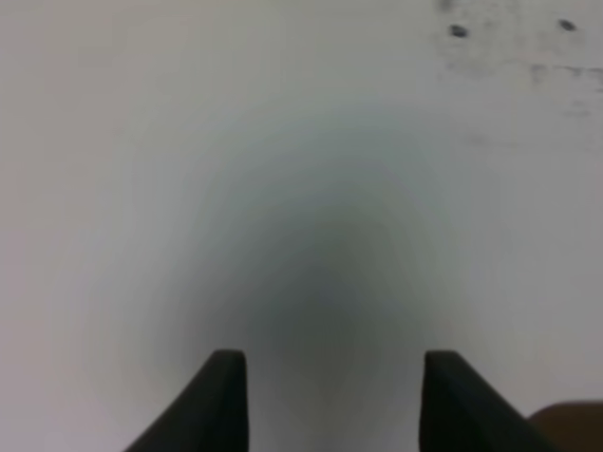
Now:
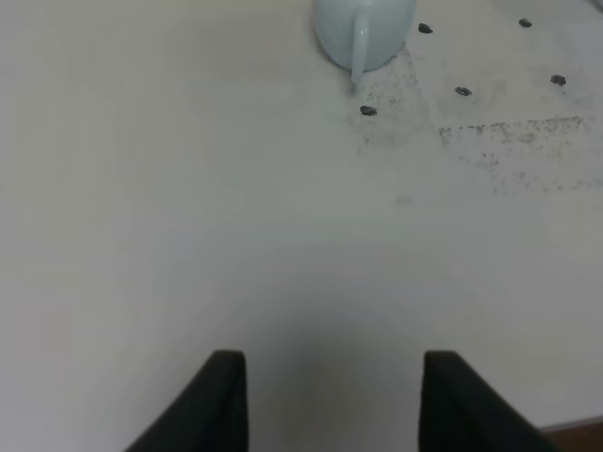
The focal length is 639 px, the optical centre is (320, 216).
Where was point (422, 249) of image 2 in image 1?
[491, 195]
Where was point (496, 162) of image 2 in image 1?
[588, 112]
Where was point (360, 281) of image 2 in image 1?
[420, 218]
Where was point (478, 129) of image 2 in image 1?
[576, 71]
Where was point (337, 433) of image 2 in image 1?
[373, 368]
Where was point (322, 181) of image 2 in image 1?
[397, 102]
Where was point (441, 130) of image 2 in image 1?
[535, 66]
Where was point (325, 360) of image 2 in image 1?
[372, 293]
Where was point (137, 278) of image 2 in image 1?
[192, 175]
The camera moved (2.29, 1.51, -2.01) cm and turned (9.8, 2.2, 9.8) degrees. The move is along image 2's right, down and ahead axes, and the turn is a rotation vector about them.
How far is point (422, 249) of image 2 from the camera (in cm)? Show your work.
In image 1: (491, 195)
Lens distortion: small
With the camera's turn undone = (491, 195) rotated by (-9.8, -2.2, -9.8) degrees = (469, 277)
Disparity in x = 469 - 422 = 47 px
Pixels from centre = 469 - 320 = 149 px
Depth = (focal length · move right - pixels from centre · move ahead) / disparity = (639 · 2.29 - 149 · (-2.01)) / 47 = (1463.31 - (-299.49)) / 47 = 1762.8 / 47 = 37.5 cm
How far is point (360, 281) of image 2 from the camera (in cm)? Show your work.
In image 1: (420, 218)
Lens distortion: small
With the camera's turn undone = (420, 218) rotated by (-9.8, -2.2, -9.8) degrees = (404, 312)
Disparity in x = 404 - 360 = 44 px
Pixels from centre = 404 - 320 = 84 px
Depth = (focal length · move right - pixels from centre · move ahead) / disparity = (639 · 2.29 - 84 · (-2.01)) / 44 = (1463.31 - (-168.84)) / 44 = 1632.15 / 44 = 37.1 cm
